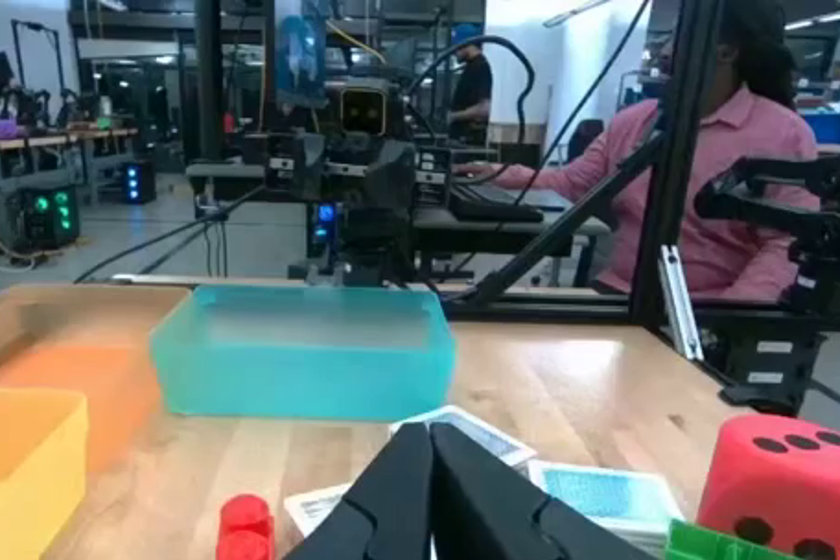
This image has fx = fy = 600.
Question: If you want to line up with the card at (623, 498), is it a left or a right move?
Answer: right

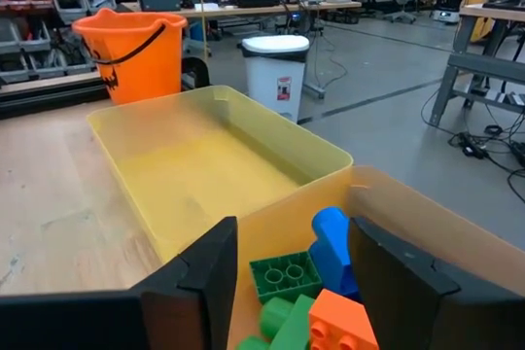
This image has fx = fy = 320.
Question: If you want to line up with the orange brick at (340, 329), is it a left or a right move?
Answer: right

